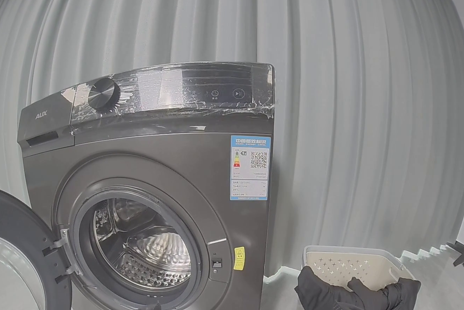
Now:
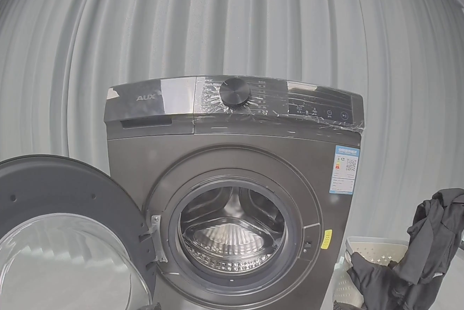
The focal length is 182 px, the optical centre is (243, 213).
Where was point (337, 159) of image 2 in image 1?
[234, 154]
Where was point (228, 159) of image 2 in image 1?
[109, 168]
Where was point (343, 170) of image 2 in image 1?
[247, 168]
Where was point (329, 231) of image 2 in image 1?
[240, 249]
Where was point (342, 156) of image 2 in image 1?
[243, 149]
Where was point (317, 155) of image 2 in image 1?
[206, 152]
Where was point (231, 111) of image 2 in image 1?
[100, 115]
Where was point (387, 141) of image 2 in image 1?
[360, 133]
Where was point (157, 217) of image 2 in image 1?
[65, 231]
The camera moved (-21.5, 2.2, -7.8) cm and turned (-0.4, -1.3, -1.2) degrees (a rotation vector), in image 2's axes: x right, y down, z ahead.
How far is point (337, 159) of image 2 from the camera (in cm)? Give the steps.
Same point in image 1: (234, 154)
Lens distortion: too large to triangulate
Depth ≈ 37.5 cm
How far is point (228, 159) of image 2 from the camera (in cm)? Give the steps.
Same point in image 1: (109, 168)
Lens distortion: too large to triangulate
Depth ≈ 38.1 cm
